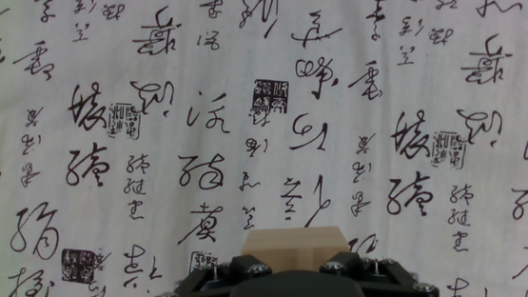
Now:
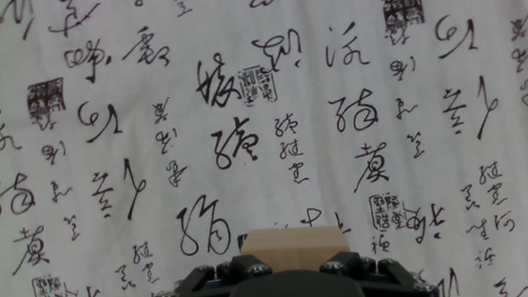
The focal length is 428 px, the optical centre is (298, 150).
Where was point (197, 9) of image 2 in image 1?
[91, 40]
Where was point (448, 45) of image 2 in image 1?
[301, 139]
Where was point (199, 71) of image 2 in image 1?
[75, 93]
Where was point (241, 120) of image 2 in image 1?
[99, 147]
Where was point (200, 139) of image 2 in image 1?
[59, 152]
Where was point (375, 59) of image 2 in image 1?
[235, 131]
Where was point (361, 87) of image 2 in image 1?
[215, 151]
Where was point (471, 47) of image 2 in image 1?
[320, 147]
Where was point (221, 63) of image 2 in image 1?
[97, 91]
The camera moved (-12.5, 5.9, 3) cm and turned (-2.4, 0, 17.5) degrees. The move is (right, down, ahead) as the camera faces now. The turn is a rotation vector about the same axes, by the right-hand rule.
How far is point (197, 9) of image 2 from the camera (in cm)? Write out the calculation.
In image 1: (91, 40)
Lens distortion: small
Without the rotation = (91, 40) rotated by (2.4, 0, -17.5) degrees = (63, 89)
Parallax in x = 63 − 197 = -134 px
Pixels from centre = 63 − 298 = -235 px
Depth = (focal length × move right − pixels from centre × move ahead) ÷ parallax = (428 × (-12.5) − (-235) × 3) ÷ (-134) = (-5350 − (-705)) ÷ (-134) = -4645 ÷ (-134) = 34.7 cm
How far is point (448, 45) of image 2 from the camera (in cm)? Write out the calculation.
In image 1: (301, 139)
Lens distortion: small
Without the rotation = (301, 139) rotated by (2.4, 0, -17.5) degrees = (295, 121)
Parallax in x = 295 − 448 = -153 px
Pixels from centre = 295 − 298 = -3 px
Depth = (focal length × move right − pixels from centre × move ahead) ÷ parallax = (428 × (-12.5) − (-3) × 3) ÷ (-153) = (-5350 − (-9)) ÷ (-153) = -5341 ÷ (-153) = 34.9 cm
